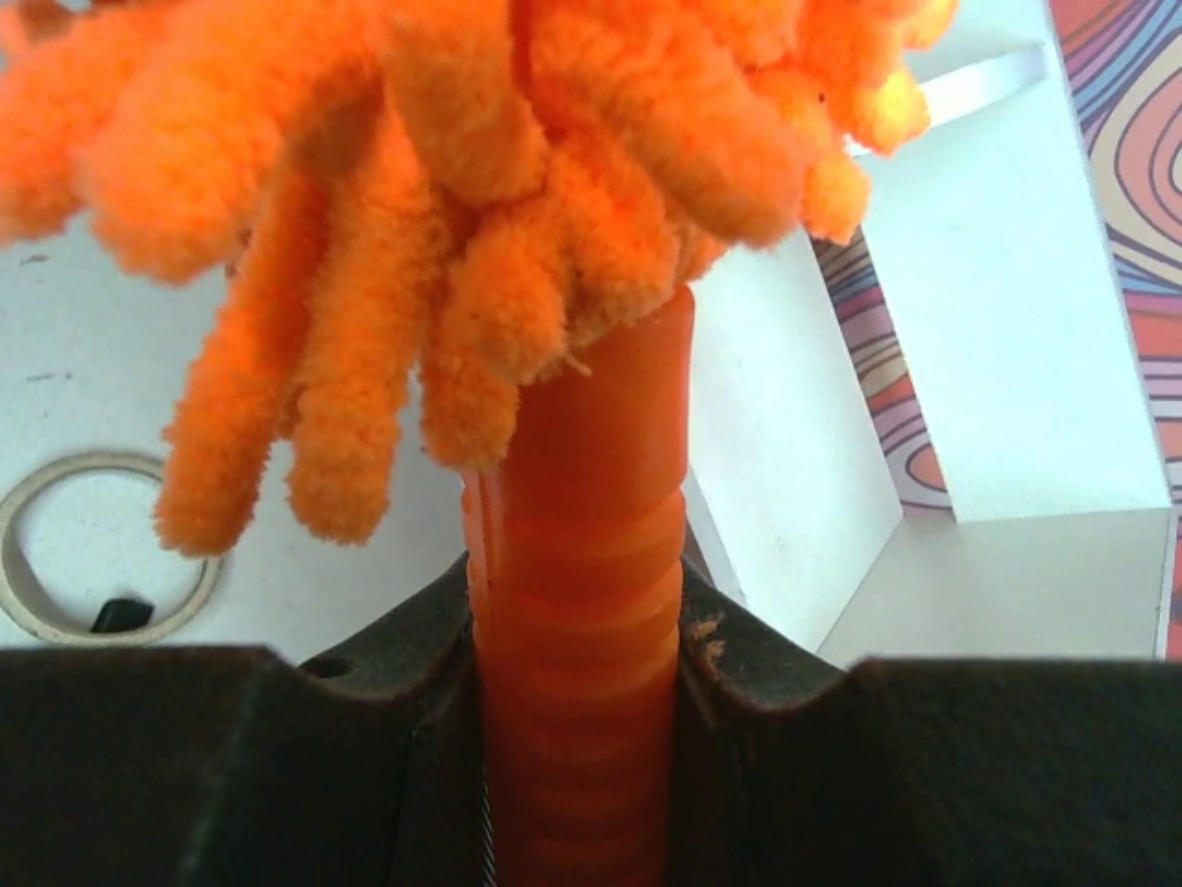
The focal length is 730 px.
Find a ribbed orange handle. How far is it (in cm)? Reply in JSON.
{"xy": [577, 525], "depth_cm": 6.8}
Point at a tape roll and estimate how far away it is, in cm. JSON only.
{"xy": [108, 461], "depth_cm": 34.4}
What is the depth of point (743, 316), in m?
0.293
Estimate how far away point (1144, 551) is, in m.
0.276
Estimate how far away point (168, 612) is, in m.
0.357
